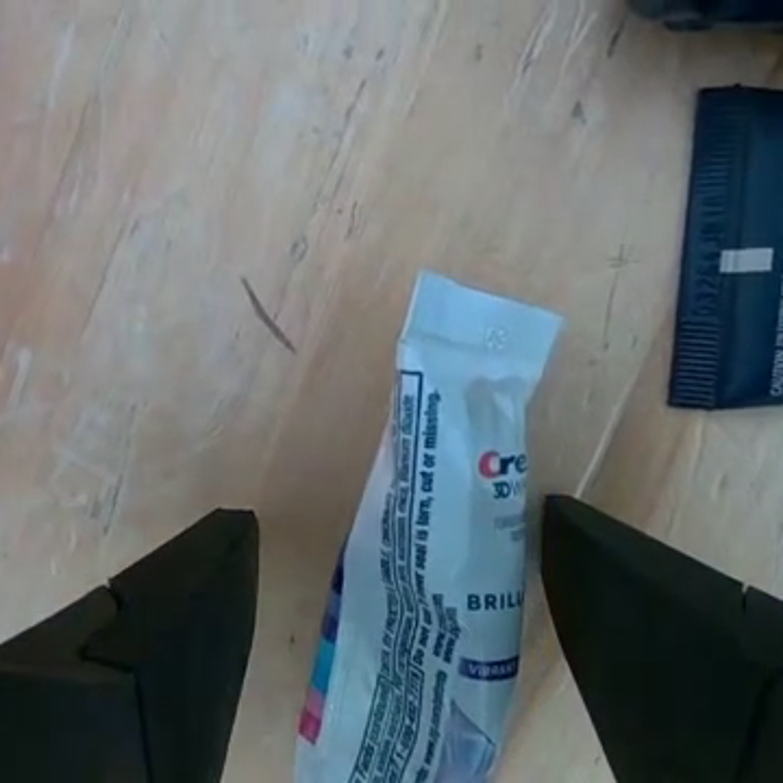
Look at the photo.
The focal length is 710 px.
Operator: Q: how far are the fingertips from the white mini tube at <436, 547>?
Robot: About 1.8 cm.
